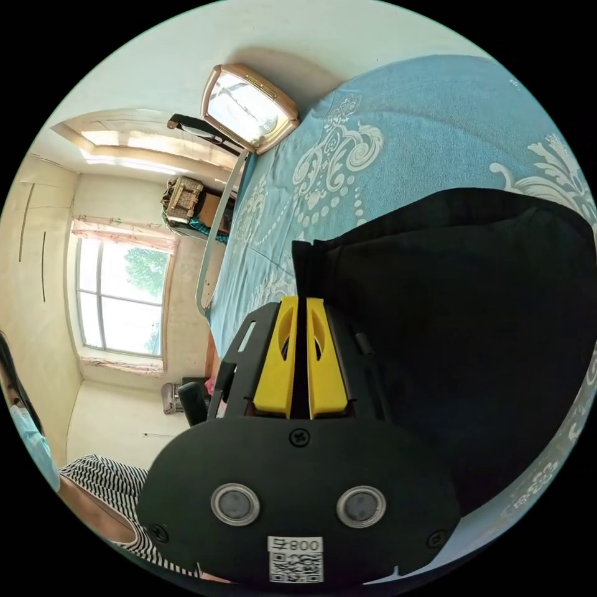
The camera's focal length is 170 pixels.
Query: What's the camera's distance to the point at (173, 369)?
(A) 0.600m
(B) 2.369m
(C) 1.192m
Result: (B) 2.369m
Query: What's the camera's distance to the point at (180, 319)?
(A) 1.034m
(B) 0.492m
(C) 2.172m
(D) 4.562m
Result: (C) 2.172m
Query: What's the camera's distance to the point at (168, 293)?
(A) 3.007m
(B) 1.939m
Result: (B) 1.939m
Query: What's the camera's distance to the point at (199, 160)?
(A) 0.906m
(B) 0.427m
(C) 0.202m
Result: (A) 0.906m
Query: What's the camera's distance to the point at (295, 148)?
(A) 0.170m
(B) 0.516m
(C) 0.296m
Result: (C) 0.296m
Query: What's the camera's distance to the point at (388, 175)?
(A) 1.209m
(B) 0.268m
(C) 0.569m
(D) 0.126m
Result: (D) 0.126m
